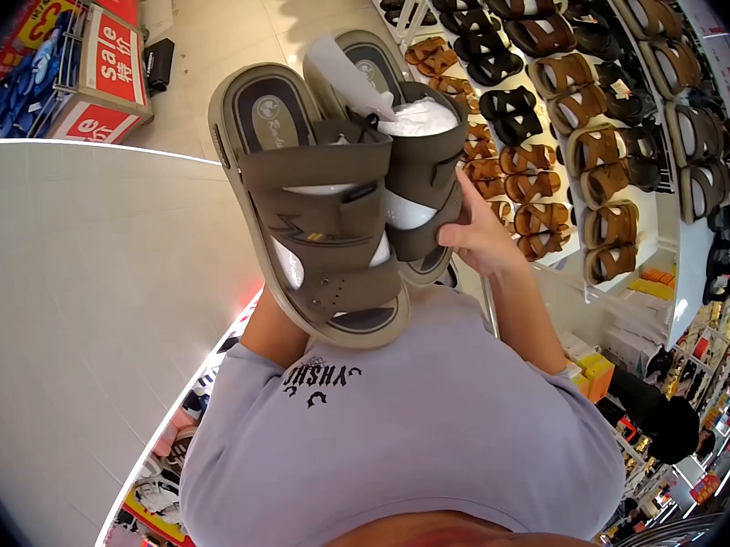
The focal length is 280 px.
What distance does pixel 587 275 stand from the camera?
0.583 meters

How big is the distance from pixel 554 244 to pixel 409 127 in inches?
37.00

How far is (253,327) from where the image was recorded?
0.308 metres

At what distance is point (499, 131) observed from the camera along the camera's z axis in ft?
2.516

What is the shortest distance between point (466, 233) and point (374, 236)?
0.114m

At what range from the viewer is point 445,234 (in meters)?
0.241

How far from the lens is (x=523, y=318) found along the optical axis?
1.017 ft

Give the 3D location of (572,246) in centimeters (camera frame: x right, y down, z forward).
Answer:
(83.5, -10.4, 90.3)

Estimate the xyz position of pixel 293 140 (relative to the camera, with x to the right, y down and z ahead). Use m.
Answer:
(-0.053, -0.099, 0.187)

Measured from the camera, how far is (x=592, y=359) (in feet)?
4.634

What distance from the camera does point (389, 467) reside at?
15.5 centimetres

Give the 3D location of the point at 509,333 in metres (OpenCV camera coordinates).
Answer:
(0.191, 0.081, 0.331)

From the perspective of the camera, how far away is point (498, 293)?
32.1 centimetres

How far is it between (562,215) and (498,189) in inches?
20.66

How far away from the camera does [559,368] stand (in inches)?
12.11

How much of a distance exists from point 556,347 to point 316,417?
1.056 ft
